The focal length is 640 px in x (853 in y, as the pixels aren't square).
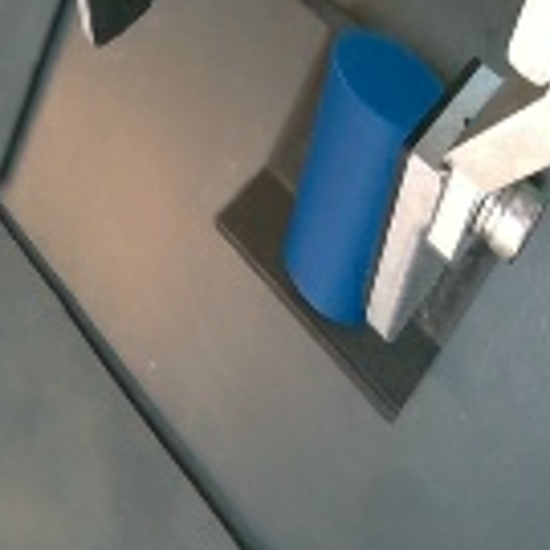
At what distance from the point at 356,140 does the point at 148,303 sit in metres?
0.199

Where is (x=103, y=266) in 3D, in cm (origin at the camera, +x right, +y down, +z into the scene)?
(-11.6, -0.4, 42.0)

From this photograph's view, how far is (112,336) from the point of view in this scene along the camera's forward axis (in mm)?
422

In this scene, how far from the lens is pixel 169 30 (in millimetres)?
383

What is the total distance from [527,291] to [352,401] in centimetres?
9.9

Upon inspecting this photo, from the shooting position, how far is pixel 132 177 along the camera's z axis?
40.4 cm

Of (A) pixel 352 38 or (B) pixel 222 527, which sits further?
(B) pixel 222 527

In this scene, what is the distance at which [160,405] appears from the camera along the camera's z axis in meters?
0.410

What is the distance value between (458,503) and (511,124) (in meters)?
0.266

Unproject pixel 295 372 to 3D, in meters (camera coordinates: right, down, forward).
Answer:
(0.011, 0.042, 0.369)

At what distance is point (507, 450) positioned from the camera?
1.068ft

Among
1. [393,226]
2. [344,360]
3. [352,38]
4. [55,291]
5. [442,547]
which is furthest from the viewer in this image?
[55,291]

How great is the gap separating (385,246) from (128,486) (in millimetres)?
305

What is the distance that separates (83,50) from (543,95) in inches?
14.56

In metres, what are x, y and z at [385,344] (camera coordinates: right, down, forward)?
(0.054, 0.026, 0.323)

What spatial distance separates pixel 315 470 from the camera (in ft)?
1.210

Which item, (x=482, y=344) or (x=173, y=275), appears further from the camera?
(x=173, y=275)

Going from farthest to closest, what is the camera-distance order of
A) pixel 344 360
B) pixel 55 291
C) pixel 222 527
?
pixel 55 291
pixel 222 527
pixel 344 360

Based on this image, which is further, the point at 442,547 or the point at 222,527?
the point at 222,527

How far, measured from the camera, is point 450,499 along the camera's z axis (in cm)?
33.9

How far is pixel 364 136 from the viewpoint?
251 millimetres

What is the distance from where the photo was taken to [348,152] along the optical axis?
26.0 cm

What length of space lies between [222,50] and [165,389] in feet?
0.537
